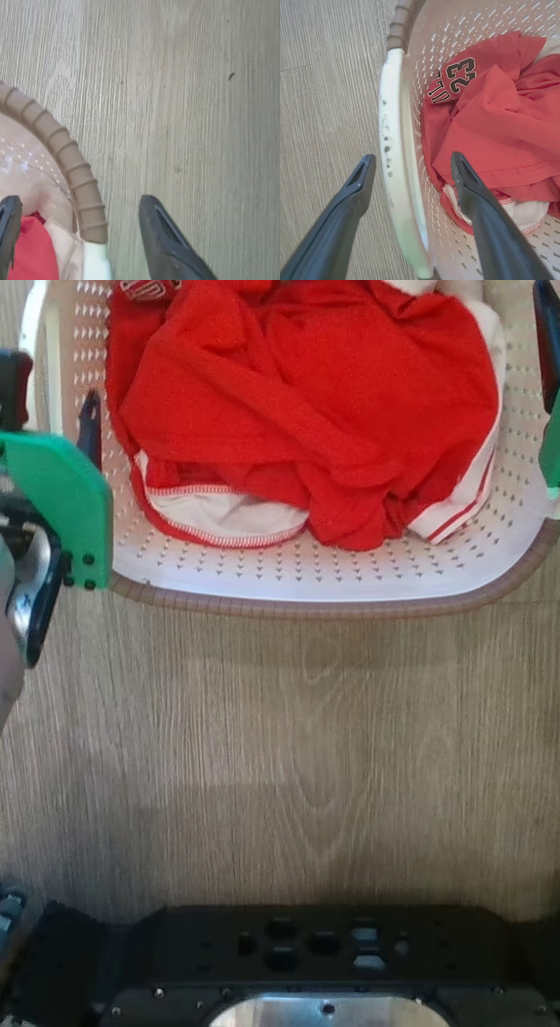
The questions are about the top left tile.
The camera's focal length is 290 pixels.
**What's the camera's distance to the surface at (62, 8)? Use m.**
around 0.288 metres

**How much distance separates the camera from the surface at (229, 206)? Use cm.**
around 25.0 centimetres

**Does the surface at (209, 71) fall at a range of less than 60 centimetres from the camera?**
yes

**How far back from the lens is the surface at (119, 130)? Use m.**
around 0.262 metres

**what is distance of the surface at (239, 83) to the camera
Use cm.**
around 27.4 centimetres

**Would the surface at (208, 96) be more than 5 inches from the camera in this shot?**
yes

